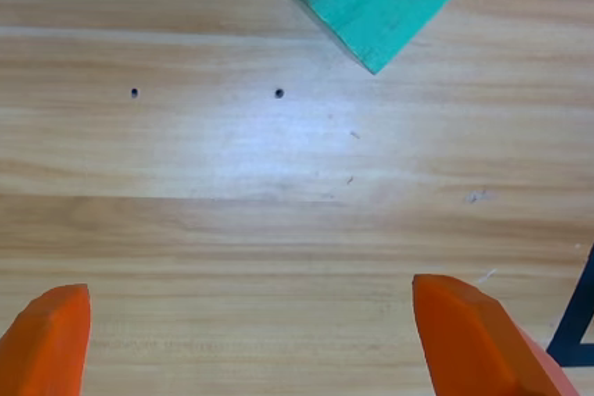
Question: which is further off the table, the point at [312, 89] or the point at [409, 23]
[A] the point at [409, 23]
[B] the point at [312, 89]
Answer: A

